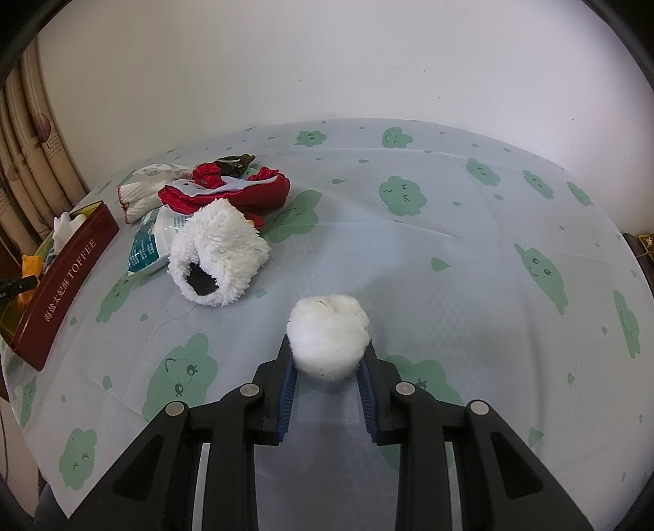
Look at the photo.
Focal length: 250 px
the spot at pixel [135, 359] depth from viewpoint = 13.2 centimetres
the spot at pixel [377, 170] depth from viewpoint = 25.0 centimetres
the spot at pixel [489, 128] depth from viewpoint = 30.2 centimetres
